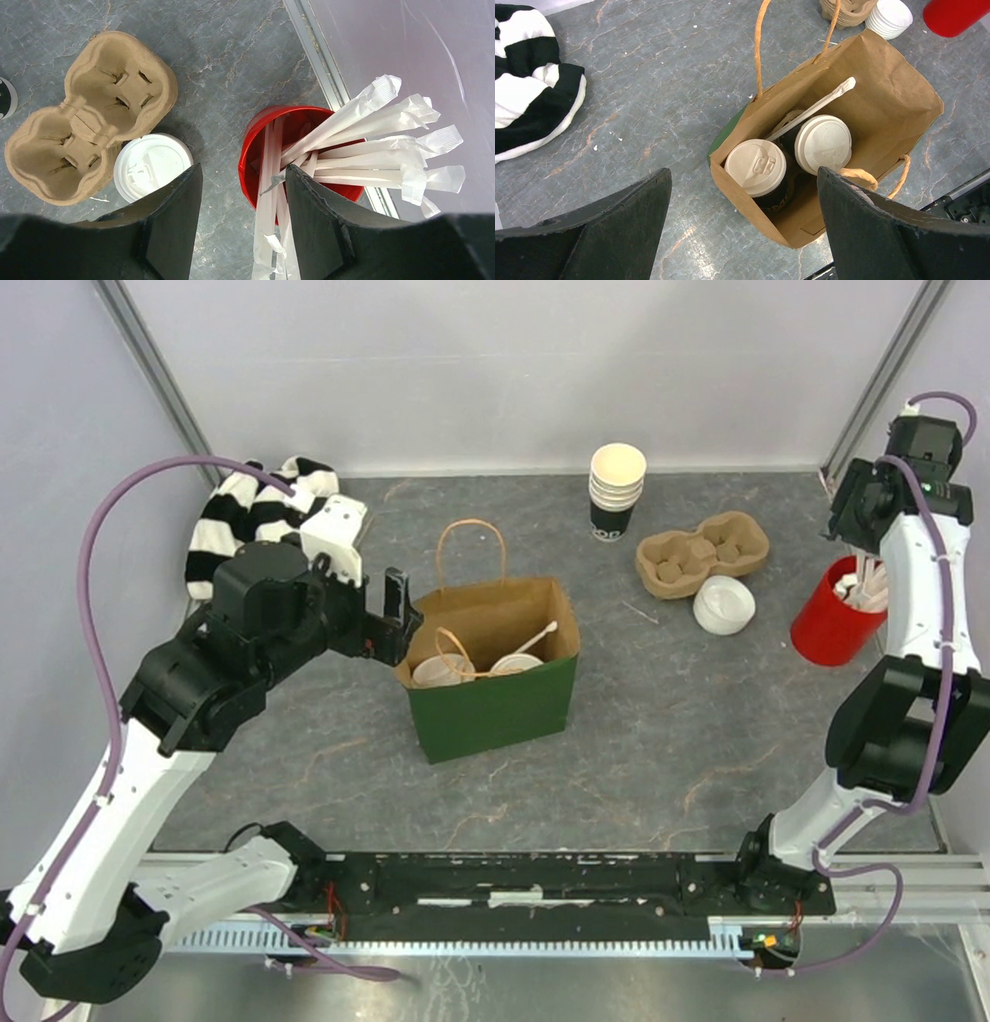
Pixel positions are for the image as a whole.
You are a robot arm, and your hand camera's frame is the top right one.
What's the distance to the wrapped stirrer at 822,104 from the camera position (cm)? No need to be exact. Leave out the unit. 35
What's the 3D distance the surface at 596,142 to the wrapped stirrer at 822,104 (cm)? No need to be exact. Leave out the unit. 41
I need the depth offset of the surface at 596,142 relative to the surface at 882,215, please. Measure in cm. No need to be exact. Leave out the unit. 40
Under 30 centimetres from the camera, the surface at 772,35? no
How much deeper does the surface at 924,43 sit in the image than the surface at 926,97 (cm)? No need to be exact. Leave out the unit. 33
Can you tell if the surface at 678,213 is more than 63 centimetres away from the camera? no
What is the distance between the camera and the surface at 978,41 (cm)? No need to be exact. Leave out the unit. 60
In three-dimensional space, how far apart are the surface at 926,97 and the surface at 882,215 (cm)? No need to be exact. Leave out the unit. 24
